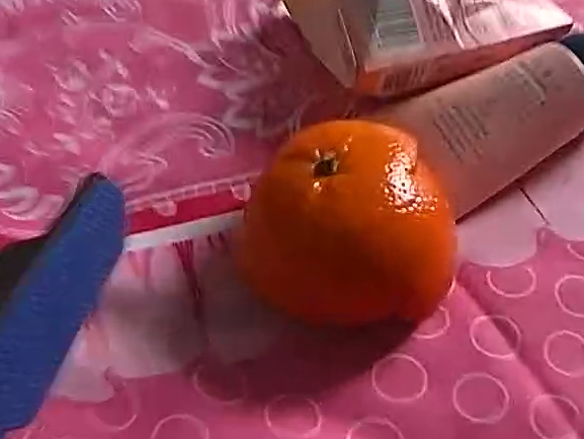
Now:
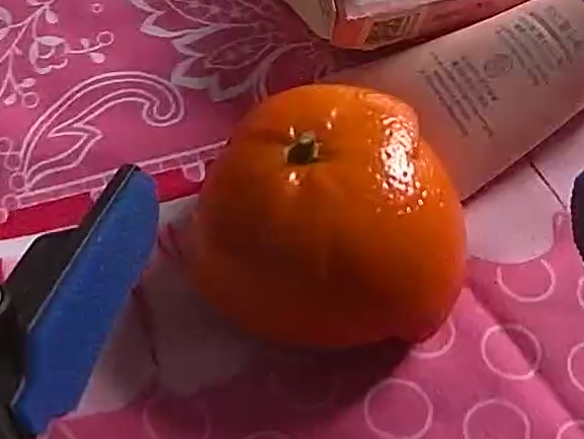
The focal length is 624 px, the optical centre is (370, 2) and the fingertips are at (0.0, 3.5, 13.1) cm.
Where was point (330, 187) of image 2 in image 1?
[345, 194]
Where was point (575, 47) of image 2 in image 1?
[556, 91]
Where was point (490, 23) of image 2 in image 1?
[486, 73]
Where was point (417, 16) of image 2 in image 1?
[424, 68]
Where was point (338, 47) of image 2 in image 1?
[359, 94]
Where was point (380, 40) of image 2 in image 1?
[393, 88]
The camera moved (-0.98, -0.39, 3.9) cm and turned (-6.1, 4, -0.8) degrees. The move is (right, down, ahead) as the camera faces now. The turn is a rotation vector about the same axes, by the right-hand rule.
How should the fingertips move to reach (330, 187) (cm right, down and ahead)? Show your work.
In image 1: (345, 194)
Lens distortion: small
Corrected for the turn = (345, 194) rotated by (6.1, -4, 0.8) degrees = (300, 123)
Disparity in y = 123 - 187 = -64 px
Pixels from centre = 123 - 2 = 121 px
Depth = (focal length * move down - pixels from centre * move ahead) / disparity = (624 * (-0.39) - 121 * 3.9) / (-64) = (-243.36 - 471.9) / (-64) = -715.26 / (-64) = 11.2 cm
Right of the camera = (x - centre x) * depth / focal length = (330 - 370) * 11.2 / 624 = -0.7 cm
Down from the camera = (y - centre y) * depth / focal length = (187 - 2) * 11.2 / 624 = 3.3 cm
From the fingertips = (right, down, depth) - fingertips = (-0.7, 3.3, 11.2) - (0.0, 3.5, 13.1) = (-0.7, -0.2, -1.9) cm
Between the fingers? yes
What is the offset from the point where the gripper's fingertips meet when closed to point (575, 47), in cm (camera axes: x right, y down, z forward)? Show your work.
In image 1: (556, 91)
Lens distortion: small
Corrected for the turn = (556, 91) rotated by (6.1, -4, 0.8) degrees = (507, 25)
Disparity in x = 507 - 575 = -68 px
Pixels from centre = 507 - 370 = 137 px
Depth = (focal length * move right - pixels from centre * move ahead) / disparity = (624 * (-0.98) - 137 * 3.9) / (-68) = (-611.52 - 534.3) / (-68) = -1145.82 / (-68) = 16.9 cm
Right of the camera ≈ 5.8 cm
Down from the camera ≈ 1.3 cm
From the fingertips = (right, down, depth) - fingertips = (5.8, 1.3, 16.9) - (0.0, 3.5, 13.1) = (5.8, -2.2, 3.8) cm
Between the fingers? no
